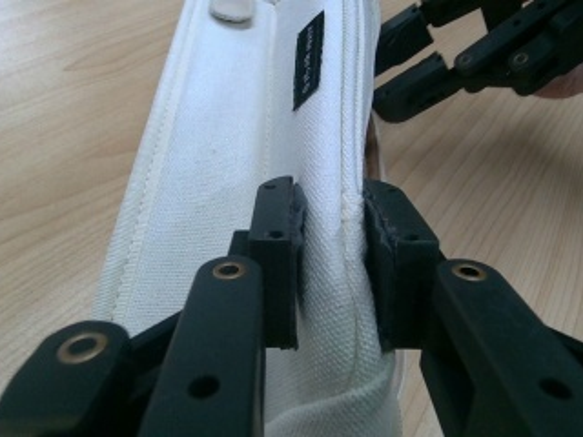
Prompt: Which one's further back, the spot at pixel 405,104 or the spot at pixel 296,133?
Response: the spot at pixel 405,104

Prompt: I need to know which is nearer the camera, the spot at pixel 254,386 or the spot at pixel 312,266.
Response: the spot at pixel 254,386

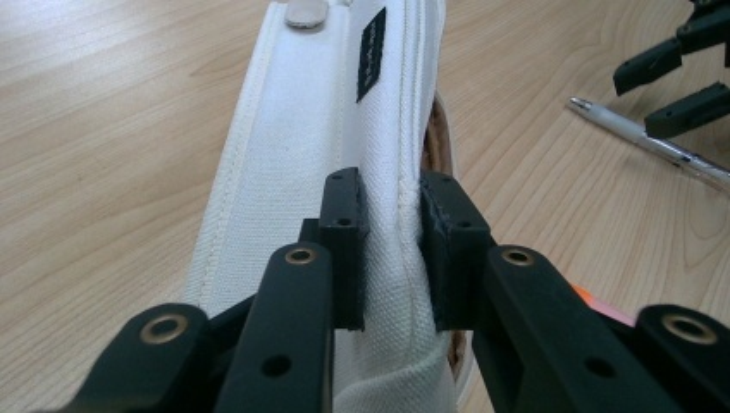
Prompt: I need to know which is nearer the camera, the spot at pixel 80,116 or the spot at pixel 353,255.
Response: the spot at pixel 353,255

